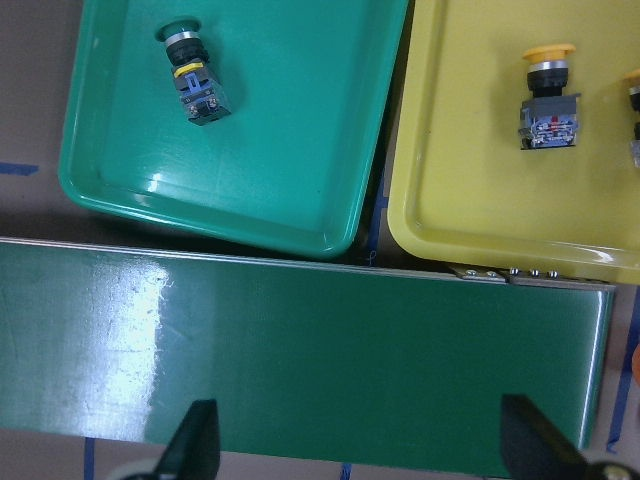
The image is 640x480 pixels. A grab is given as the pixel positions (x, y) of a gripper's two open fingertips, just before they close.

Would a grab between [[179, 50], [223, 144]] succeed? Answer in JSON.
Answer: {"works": true}

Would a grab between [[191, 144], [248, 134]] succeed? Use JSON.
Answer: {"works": false, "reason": "slips"}

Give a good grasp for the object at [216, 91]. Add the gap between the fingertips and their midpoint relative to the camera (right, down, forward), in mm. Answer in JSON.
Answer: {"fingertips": [[177, 106], [235, 84]], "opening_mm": 52, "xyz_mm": [-96, -120, 387]}

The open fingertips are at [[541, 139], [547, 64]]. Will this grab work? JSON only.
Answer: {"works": false, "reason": "too_narrow"}

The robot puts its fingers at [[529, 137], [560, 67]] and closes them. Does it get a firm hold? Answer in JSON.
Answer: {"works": false, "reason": "too_narrow"}

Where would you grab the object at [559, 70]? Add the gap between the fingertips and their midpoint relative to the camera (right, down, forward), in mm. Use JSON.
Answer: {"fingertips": [[507, 104], [581, 100]], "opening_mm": 60, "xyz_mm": [181, -112, 377]}

